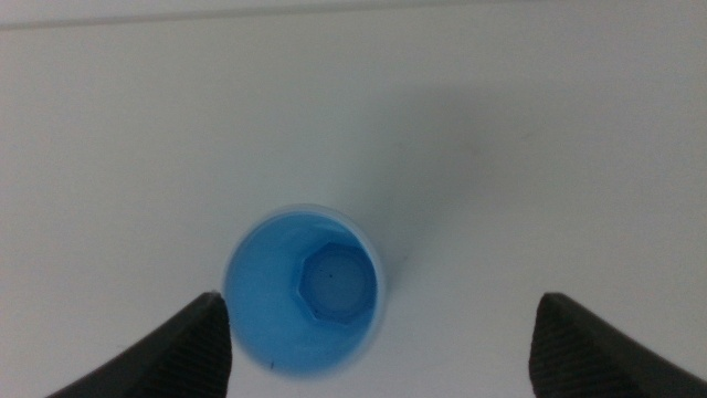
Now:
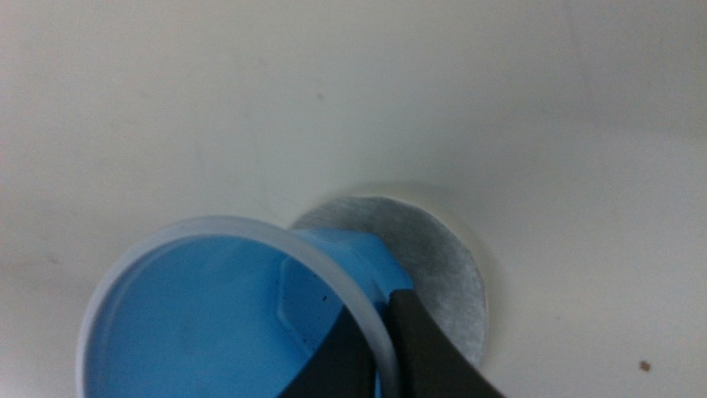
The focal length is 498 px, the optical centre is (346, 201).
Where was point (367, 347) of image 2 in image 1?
on the gripper
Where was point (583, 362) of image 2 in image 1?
out of view
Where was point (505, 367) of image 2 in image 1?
out of view
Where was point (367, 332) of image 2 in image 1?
on the gripper
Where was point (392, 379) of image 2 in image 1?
on the gripper
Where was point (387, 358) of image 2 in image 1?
on the gripper
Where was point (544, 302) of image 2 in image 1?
out of view
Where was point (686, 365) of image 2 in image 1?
out of view
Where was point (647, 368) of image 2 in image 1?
out of view
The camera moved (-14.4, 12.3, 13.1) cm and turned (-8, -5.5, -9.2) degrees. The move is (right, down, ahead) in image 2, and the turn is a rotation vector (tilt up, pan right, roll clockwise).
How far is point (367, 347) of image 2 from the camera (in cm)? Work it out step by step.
In image 1: it moves with the camera, so can't triangulate
Depth by eye ~ 9.1 cm
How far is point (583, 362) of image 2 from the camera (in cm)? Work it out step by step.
In image 1: out of view, so can't triangulate
Depth by eye ~ 17.0 cm
